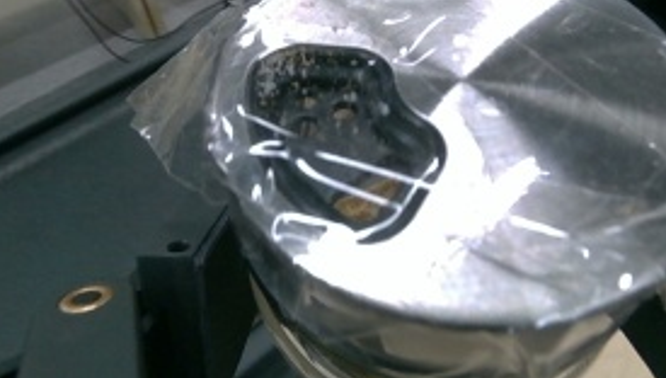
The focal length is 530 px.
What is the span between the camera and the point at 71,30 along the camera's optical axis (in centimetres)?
173.6

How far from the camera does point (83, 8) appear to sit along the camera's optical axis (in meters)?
1.783

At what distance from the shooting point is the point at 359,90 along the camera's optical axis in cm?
7.3

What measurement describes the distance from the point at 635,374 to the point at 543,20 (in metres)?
0.488

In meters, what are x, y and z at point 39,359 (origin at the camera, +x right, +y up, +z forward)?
(-0.034, -0.020, 0.065)

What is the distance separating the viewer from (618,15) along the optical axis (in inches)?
3.07

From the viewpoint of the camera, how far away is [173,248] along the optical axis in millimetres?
79

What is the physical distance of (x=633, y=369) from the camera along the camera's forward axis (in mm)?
460

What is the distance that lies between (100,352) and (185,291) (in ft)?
0.046

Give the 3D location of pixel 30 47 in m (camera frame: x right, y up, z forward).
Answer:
(-0.945, 0.446, 1.694)

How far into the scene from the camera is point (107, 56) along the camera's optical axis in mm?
1660

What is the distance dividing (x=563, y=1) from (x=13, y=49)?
1949 mm

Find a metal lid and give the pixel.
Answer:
[466,119]

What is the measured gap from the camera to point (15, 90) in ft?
5.209
